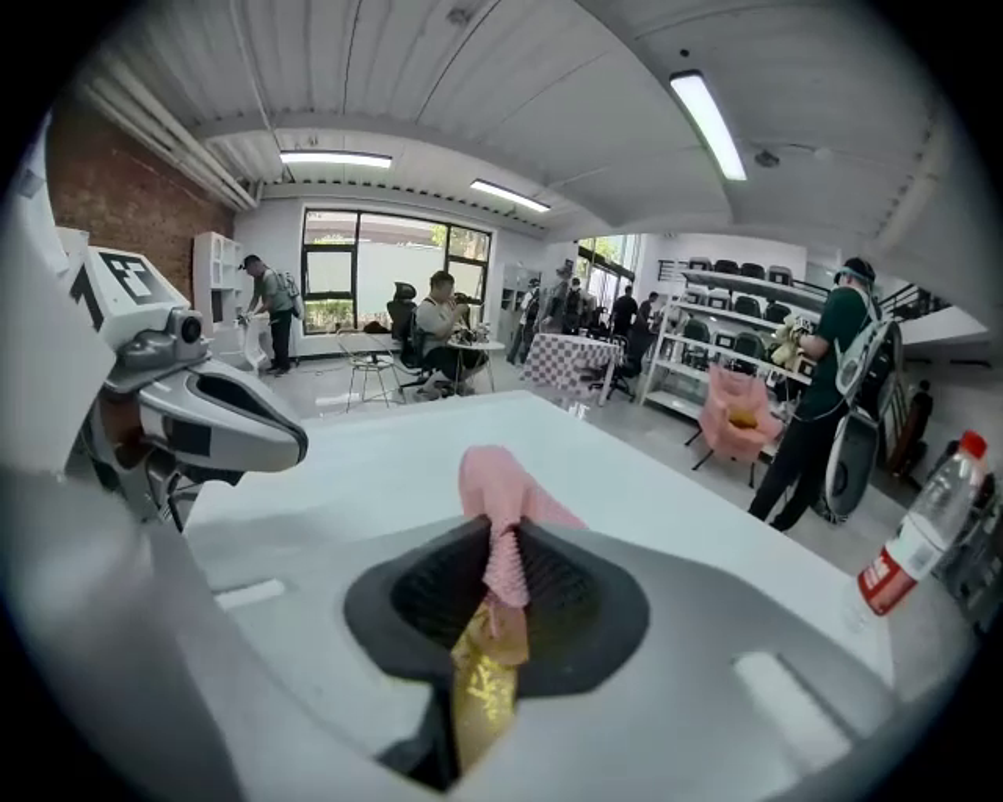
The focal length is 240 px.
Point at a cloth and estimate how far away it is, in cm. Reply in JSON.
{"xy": [558, 361], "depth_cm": 237.9}
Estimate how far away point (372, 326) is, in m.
3.815
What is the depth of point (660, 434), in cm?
226.2
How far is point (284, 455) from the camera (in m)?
0.107
